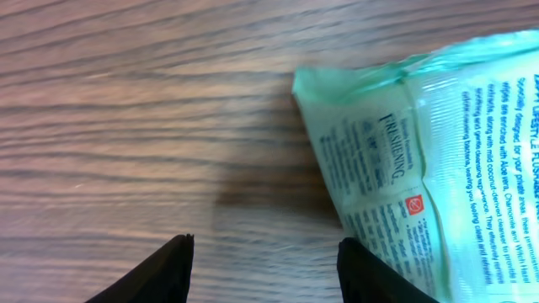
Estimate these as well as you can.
Operator: Depth estimate for the green packet, please. Answer in inches. Just the number.
Robot: 3.7
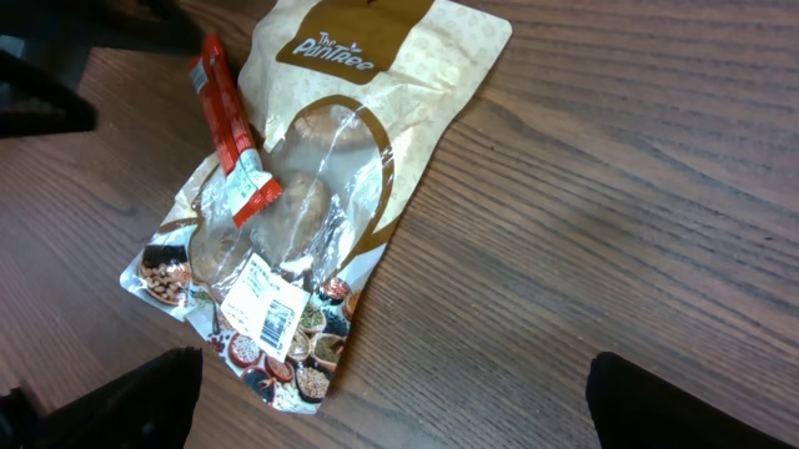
Operator: Depth estimate for the packet located at (365,70), please. Answer in inches. Just the number.
Robot: 7.8
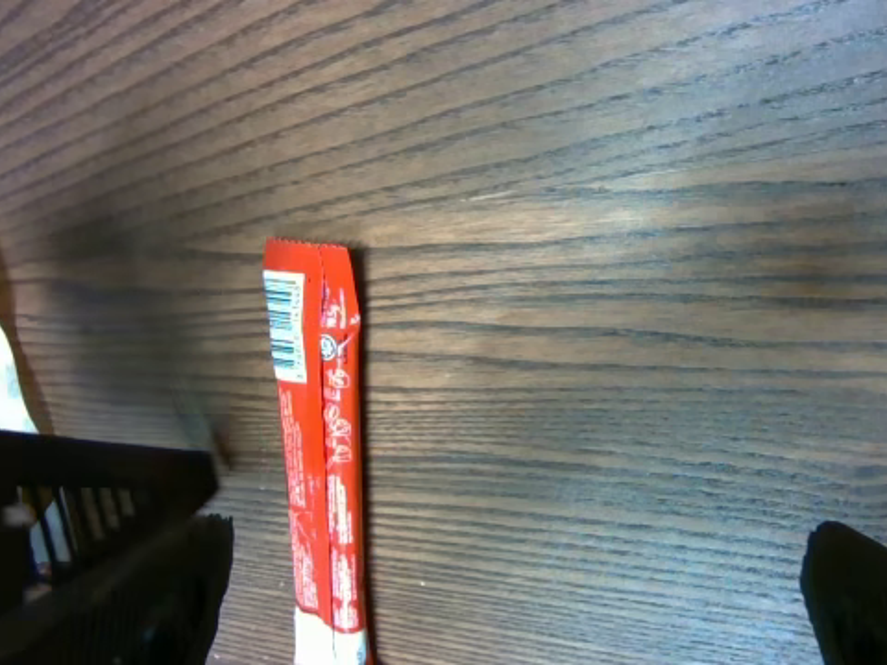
Operator: Depth estimate for the packet located at (313,311), please. Answer in inches. Just the number.
Robot: 6.8
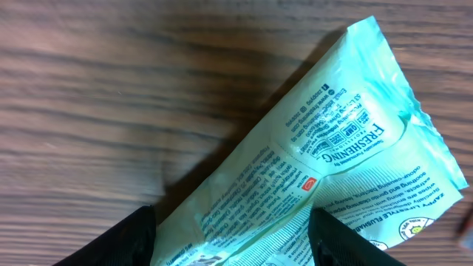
Operator: Depth estimate for the green packet, please. Answer in inches. Just the number.
Robot: 3.5
